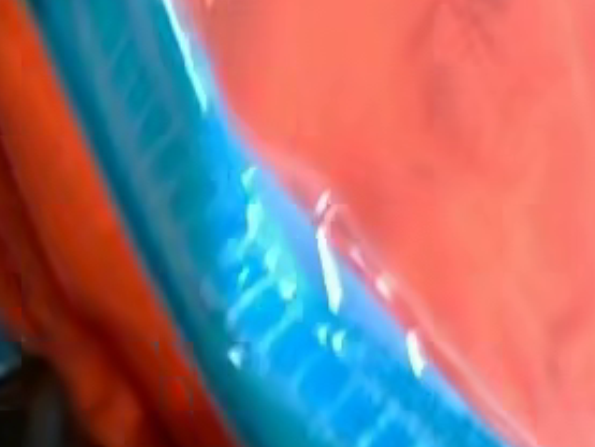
(1) Looking at this photo, what's the depth of the blue zipper seen at (334, 392)?
A: 11.1 cm B: 6.7 cm C: 18.6 cm D: 31.1 cm
Solution: B
(2) Tell me the distance from the camera to pixel (50, 226).
A: 1.7 cm B: 8.1 cm C: 3.7 cm
Solution: B
(3) Could you check if pixel (164, 239) is closer to the camera than 5.5 cm?
A: Yes B: No
Solution: B
(4) So how far away from us is pixel (117, 415) in this picture?
A: 8.3 cm B: 11.9 cm C: 5.8 cm D: 4.0 cm
Solution: A
